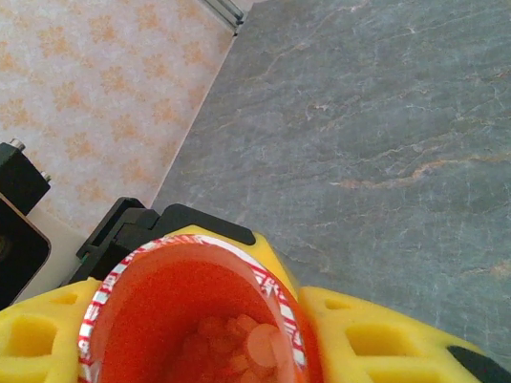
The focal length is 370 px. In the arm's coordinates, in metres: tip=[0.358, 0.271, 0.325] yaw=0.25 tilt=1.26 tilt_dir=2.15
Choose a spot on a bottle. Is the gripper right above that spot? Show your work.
Bottle: pixel (138, 319)
Where the gripper would land: (210, 303)
Gap right in the image ≈ -0.006 m
Gap up in the image ≈ -0.006 m
Image right, in the arm's axes = (cos(yaw), sin(yaw)) = (cos(0.25), sin(0.25)) = (0.969, 0.247)
Image up, in the arm's axes = (-sin(yaw), cos(yaw)) = (-0.247, 0.969)
Move = gap right × image right + gap up × image up = -0.006 × (0.969, 0.247) + (-0.006) × (-0.247, 0.969) = (-0.004, -0.007) m
New position = tip + move = (0.358, 0.271) + (-0.004, -0.007) = (0.354, 0.264) m
Distance to move = √((-0.004)² + (-0.007)²) = 0.008 m
Lined up (within 0.02 m)? 0.008 < 0.02, so yes
